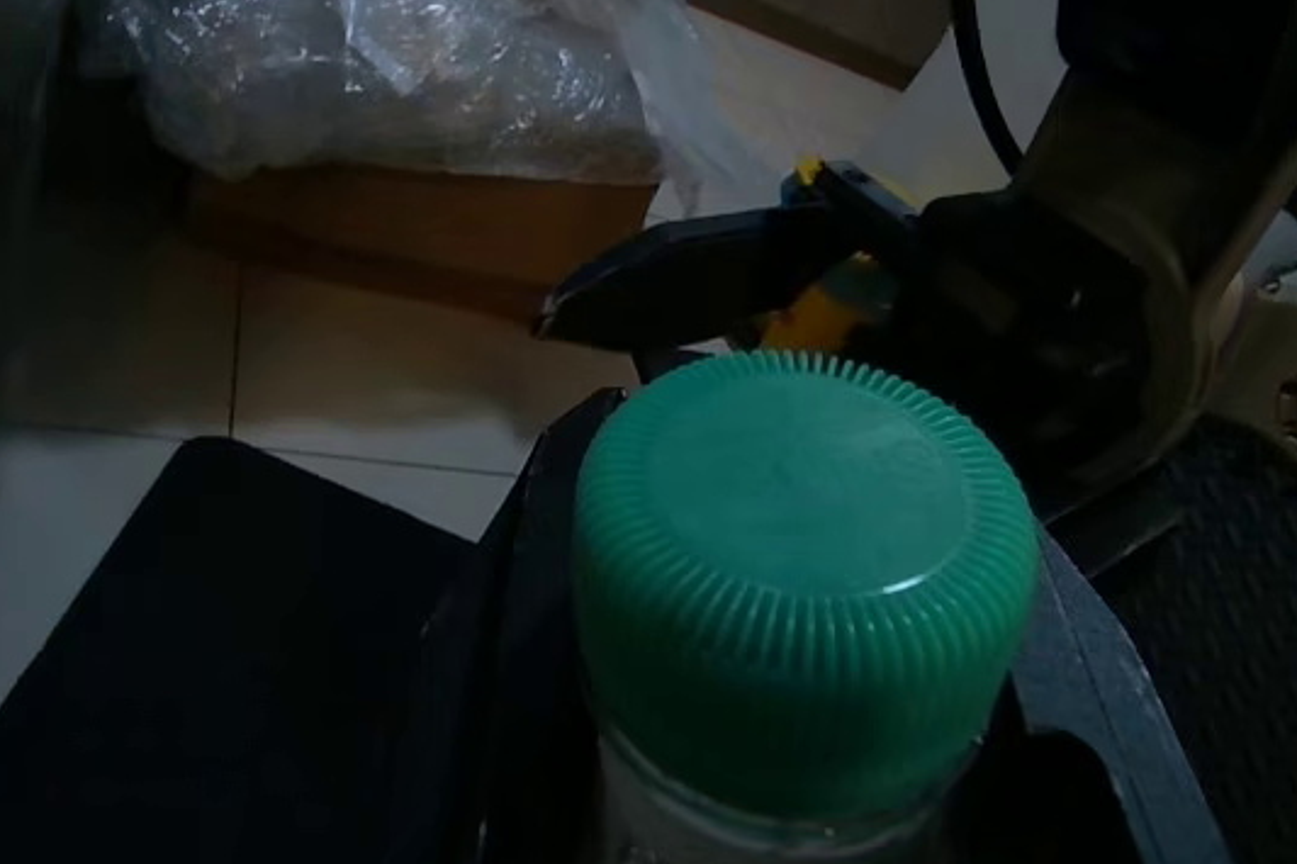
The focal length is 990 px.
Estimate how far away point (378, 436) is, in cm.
102.1
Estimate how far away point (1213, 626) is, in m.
0.90
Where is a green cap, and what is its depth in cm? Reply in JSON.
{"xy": [806, 558], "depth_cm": 6.2}
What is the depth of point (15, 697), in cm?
70.7
